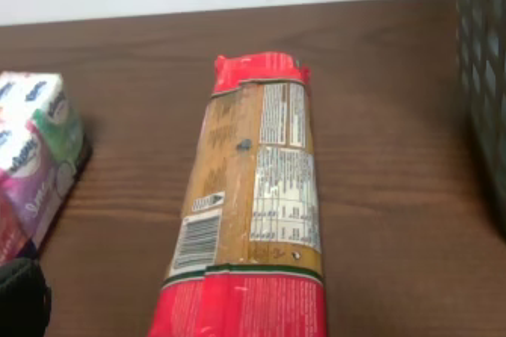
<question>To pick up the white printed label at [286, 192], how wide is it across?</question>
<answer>Probably around 4.0 cm.</answer>
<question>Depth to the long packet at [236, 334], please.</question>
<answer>Looks like 23.1 cm.</answer>
